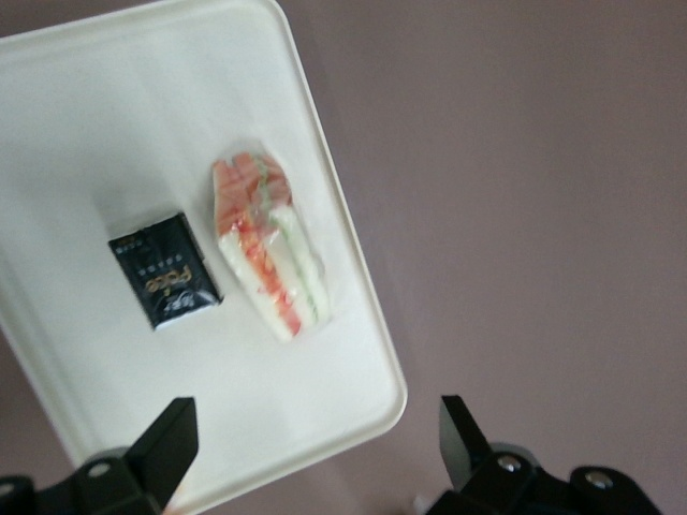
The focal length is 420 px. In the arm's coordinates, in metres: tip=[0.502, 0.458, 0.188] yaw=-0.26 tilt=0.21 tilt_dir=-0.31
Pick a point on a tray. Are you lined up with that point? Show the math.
Tray: at (366, 323)
Spot straight below the gripper: (293, 304)
Error right in the picture ~ 0.066 m
Error up in the picture ~ -0.033 m
Picture right, in the arm's axes = (cos(yaw), sin(yaw)) = (cos(-0.26), sin(-0.26)) = (0.966, -0.257)
Picture up, in the arm's axes = (-sin(yaw), cos(yaw)) = (0.257, 0.966)
Move = error right * picture right + error up * picture up = 0.066 * (0.966, -0.257) + (-0.033) * (0.257, 0.966) = (0.055, -0.049) m
Target = tip + move = (0.502, 0.458) + (0.055, -0.049) = (0.557, 0.409) m
Distance to move = sqrt(0.055**2 + (-0.049)**2) = 0.074 m
Lined up (within 0.02 m)? 0.074 >= 0.02, so no
